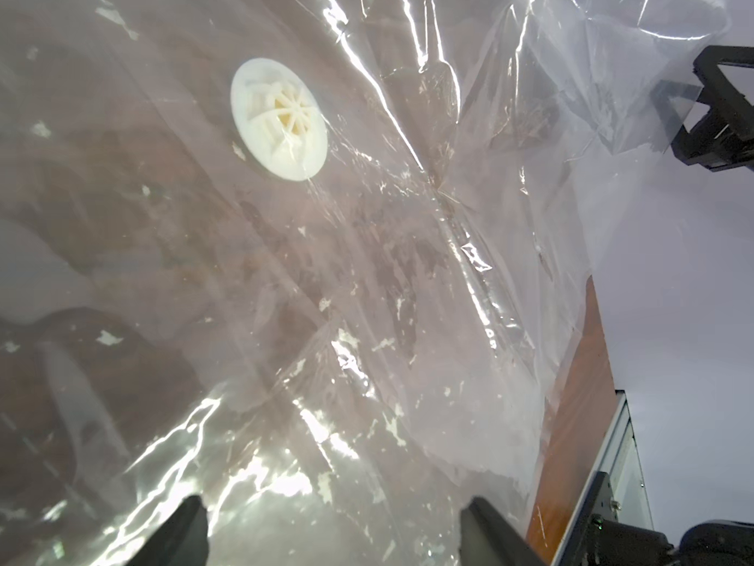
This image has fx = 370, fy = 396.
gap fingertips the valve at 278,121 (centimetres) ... 13.7
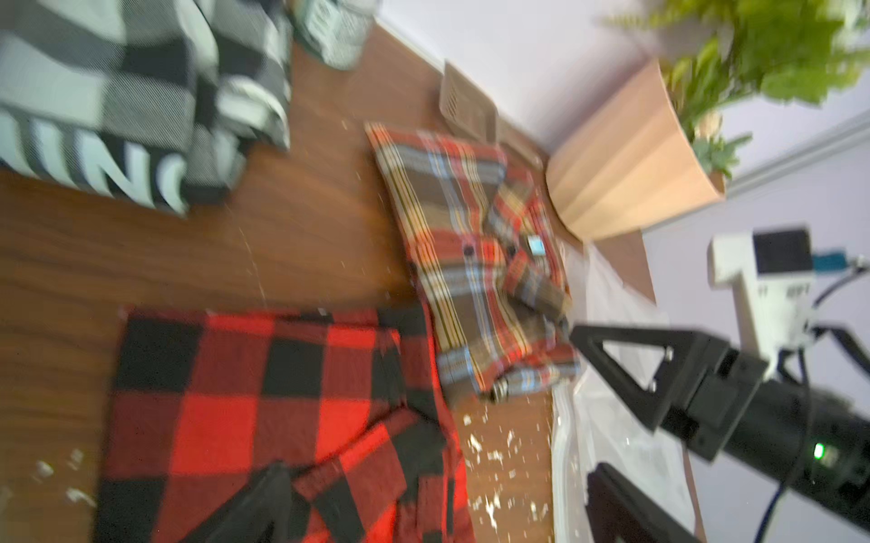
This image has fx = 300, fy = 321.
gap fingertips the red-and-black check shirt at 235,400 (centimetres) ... 14.6
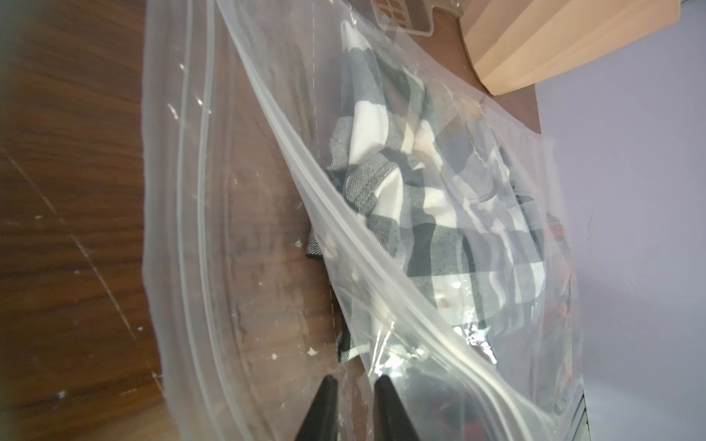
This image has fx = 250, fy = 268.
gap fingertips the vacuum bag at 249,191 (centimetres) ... 10.2
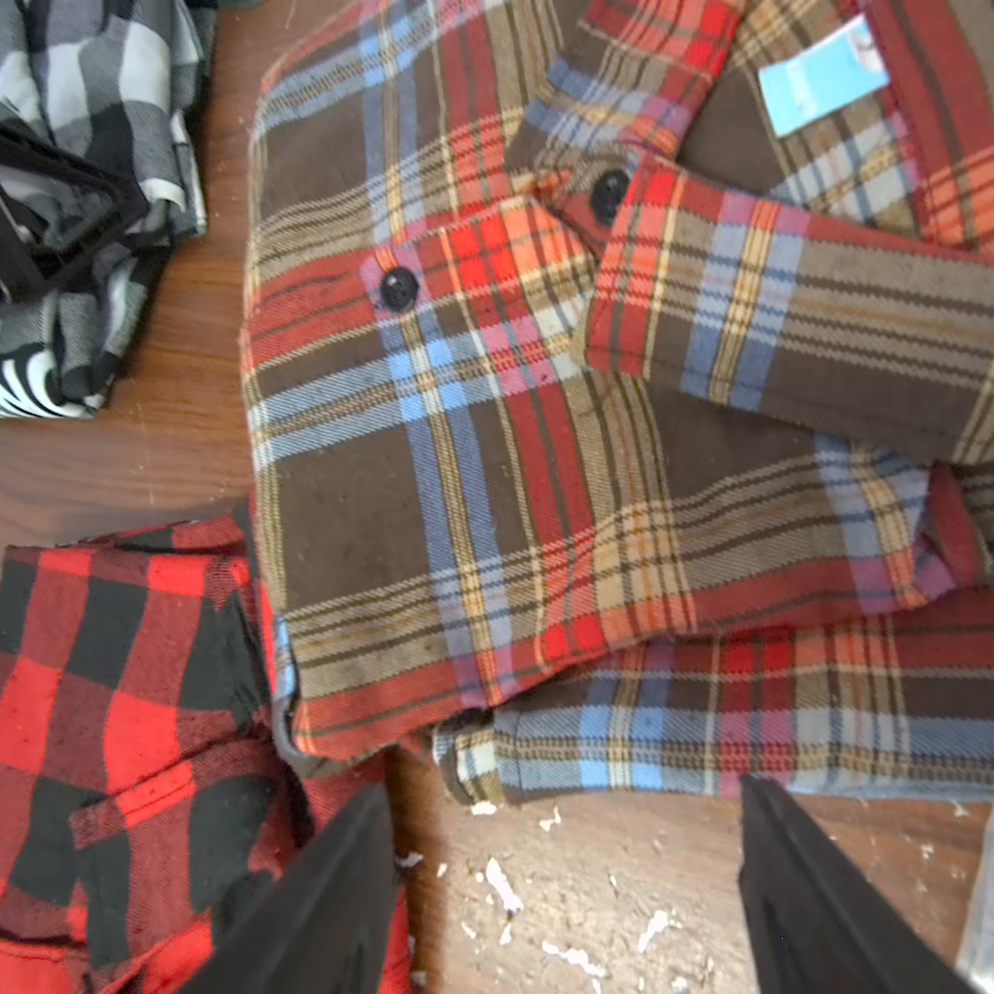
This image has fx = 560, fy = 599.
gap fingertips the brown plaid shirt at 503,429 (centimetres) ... 12.0
